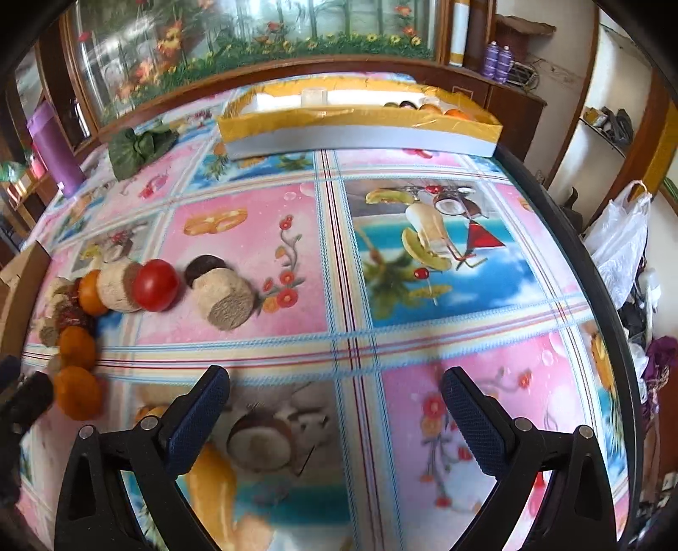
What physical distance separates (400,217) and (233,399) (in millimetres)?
153

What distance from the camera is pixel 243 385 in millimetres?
116

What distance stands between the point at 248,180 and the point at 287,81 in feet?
0.756

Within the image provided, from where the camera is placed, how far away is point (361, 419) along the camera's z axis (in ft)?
0.350

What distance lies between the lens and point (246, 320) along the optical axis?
0.135 metres

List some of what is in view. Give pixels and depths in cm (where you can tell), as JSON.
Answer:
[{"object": "yellow-rimmed box", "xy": [360, 127], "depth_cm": 20.1}, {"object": "tomato", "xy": [155, 284], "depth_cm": 12.3}, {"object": "white plastic bag", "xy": [619, 246]}]

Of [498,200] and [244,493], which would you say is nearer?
[244,493]

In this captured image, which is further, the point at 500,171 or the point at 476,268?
the point at 500,171

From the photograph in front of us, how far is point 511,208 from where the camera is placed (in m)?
0.181

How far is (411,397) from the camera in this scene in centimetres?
11.1

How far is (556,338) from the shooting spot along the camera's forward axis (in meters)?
0.118

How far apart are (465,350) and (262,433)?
4.26 inches

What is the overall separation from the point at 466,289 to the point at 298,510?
14.6cm

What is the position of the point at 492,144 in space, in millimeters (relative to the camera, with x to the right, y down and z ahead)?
(171, -160, 211)

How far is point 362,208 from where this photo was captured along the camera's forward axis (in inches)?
6.99

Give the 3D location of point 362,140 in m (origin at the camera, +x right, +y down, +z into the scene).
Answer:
(0.025, -0.144, 0.215)

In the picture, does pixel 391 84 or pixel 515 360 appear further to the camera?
pixel 391 84

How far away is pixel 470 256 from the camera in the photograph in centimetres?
15.3
